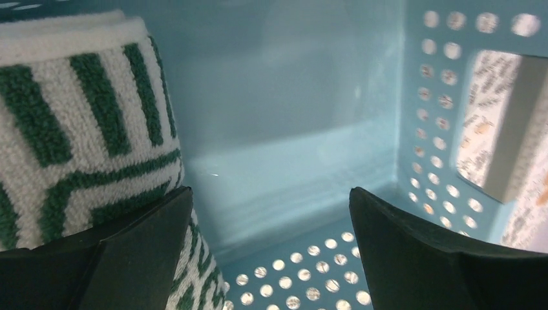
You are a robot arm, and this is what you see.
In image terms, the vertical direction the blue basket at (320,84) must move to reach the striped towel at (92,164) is down.
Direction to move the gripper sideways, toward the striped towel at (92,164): left.
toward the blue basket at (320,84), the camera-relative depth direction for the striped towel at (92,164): farther
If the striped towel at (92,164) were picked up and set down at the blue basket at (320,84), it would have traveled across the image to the right.
